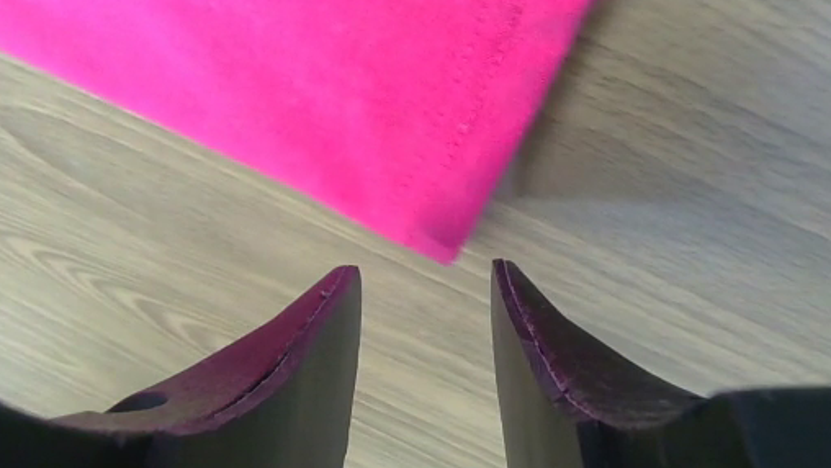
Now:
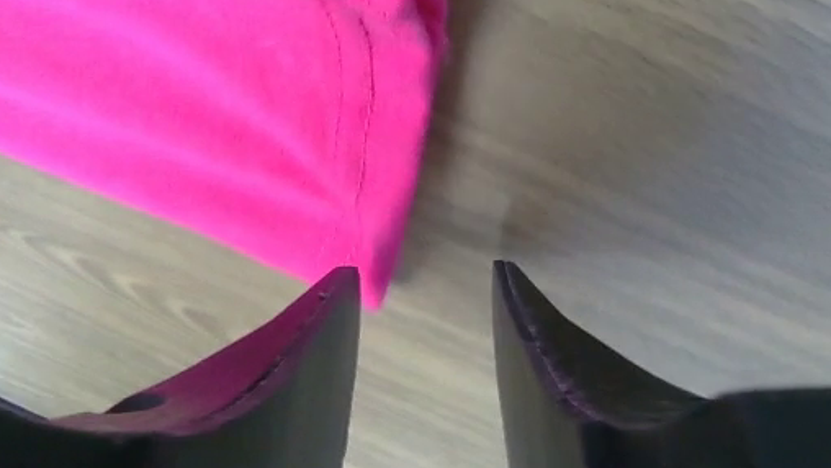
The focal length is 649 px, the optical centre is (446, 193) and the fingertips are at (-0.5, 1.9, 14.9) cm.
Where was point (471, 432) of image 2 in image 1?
[483, 466]
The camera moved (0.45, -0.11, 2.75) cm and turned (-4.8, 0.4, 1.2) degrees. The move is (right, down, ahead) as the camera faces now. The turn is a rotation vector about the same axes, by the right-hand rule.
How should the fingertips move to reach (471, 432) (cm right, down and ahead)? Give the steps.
In image 1: (483, 466)
Lens distortion: small
Without the rotation = (483, 466) rotated by (4.8, -0.4, -1.2) degrees = (482, 403)
Disparity in y = 403 - 432 = -29 px
Pixels from centre = 403 - 193 = 210 px
Depth = (focal length * move down - pixels from centre * move ahead) / disparity = (649 * (-0.11) - 210 * 2.75) / (-29) = (-71.39 - 577.5) / (-29) = -648.89 / (-29) = 22.4 cm
Right of the camera = (x - centre x) * depth / focal length = (471 - 446) * 22.4 / 649 = 0.9 cm
Down from the camera = (y - centre y) * depth / focal length = (432 - 193) * 22.4 / 649 = 8.2 cm
Offset = (right, down, depth) - fingertips = (0.9, 8.2, 22.4) - (-0.5, 1.9, 14.9) = (1.4, 6.3, 7.5) cm
Between the fingers? no
